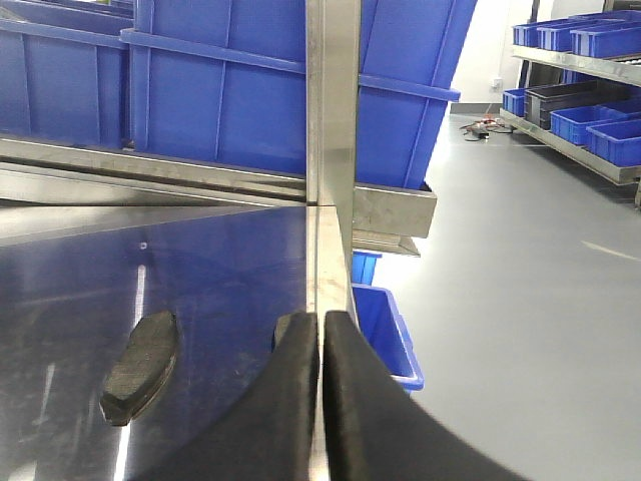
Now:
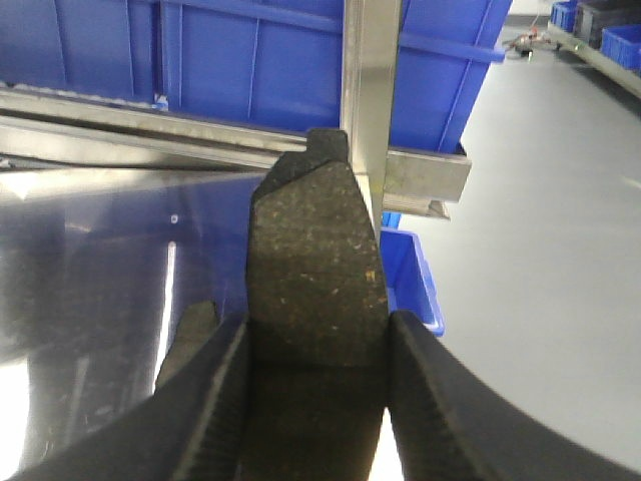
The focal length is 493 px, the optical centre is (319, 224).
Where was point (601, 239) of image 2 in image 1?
[572, 301]
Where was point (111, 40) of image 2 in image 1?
[79, 86]
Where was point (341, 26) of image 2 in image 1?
[304, 67]
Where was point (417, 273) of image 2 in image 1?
[393, 327]
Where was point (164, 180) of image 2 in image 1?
[128, 216]
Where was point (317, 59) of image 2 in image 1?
[283, 100]
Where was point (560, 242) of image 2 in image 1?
[532, 304]
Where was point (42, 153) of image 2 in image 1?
[1, 192]
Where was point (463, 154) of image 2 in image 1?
[428, 191]
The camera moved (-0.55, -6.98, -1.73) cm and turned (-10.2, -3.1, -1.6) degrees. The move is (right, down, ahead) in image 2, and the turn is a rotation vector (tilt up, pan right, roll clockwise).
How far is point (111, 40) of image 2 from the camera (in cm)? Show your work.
Match in image 1: (79, 86)
Lens distortion: small
Without the rotation = (79, 86) rotated by (10.2, 3.1, 1.6) degrees = (101, -17)
Disparity in y = -17 − 40 = -57 px
Pixels from centre = -17 − 224 = -241 px
Depth = (focal length × move down − pixels from centre × move ahead) / disparity = (493 × (-6.98) − (-241) × (-1.73)) / (-57) = (-3441.14 − 416.93) / (-57) = -3858.07 / (-57) = 67.7 cm
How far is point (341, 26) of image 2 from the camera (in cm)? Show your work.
Match in image 1: (304, 67)
Lens distortion: small
Without the rotation = (304, 67) rotated by (10.2, 3.1, 1.6) degrees = (337, -37)
Disparity in y = -37 − 26 = -63 px
Pixels from centre = -37 − 224 = -261 px
Depth = (focal length × move down − pixels from centre × move ahead) / disparity = (493 × (-6.98) − (-261) × (-1.73)) / (-63) = (-3441.14 − 451.53) / (-63) = -3892.67 / (-63) = 61.8 cm
